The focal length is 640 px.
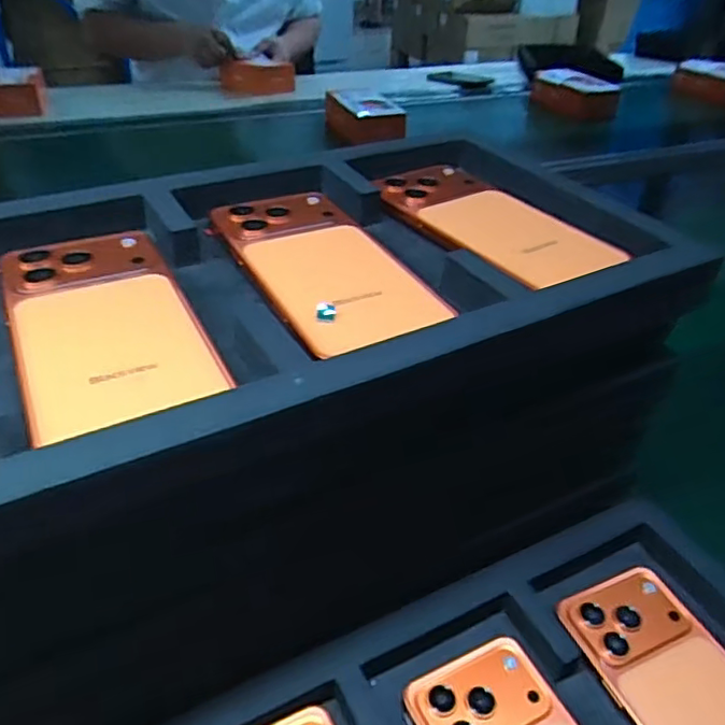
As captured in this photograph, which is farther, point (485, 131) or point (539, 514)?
point (485, 131)

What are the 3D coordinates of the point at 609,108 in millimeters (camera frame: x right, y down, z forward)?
(480, -494, 1252)

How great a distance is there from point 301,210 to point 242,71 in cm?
113.8

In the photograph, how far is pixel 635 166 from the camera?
1.159 meters

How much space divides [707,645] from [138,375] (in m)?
0.351

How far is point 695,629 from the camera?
15.05 inches

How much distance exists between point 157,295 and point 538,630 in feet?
0.917

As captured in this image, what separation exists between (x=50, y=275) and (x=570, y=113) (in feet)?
4.020

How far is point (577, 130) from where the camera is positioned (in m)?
1.305

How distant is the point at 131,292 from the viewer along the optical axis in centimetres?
30.6

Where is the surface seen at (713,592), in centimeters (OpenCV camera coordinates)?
(21.6, 14.1, 39.6)

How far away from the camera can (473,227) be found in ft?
1.252

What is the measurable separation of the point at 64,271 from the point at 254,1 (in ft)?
4.590

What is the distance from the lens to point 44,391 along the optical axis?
25.0 cm

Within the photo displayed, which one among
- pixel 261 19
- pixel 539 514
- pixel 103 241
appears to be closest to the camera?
pixel 103 241

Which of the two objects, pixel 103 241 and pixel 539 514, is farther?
pixel 539 514

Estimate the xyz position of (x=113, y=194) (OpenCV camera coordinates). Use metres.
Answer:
(-0.143, -0.096, 0.369)

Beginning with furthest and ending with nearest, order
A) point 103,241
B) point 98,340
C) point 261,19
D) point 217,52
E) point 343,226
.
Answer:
point 261,19, point 217,52, point 343,226, point 103,241, point 98,340

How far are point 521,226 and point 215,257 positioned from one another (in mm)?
179

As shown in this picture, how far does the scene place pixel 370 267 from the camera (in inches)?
13.34

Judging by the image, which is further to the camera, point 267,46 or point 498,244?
point 267,46

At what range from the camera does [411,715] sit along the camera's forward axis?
34.1cm

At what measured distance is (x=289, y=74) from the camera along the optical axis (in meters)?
1.391
